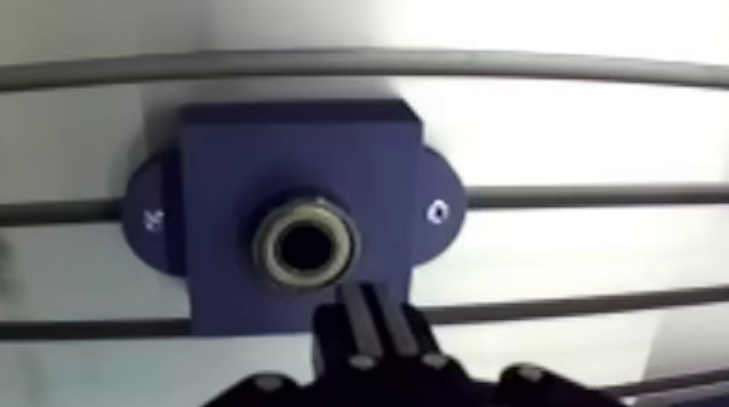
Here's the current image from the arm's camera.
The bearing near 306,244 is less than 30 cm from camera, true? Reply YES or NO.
YES.
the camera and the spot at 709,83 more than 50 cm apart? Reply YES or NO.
NO.
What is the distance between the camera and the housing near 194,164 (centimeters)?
Roughly 21.4 cm.
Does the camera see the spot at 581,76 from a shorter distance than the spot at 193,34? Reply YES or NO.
NO.
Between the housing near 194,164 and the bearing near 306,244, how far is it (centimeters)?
Roughly 4.3 cm.
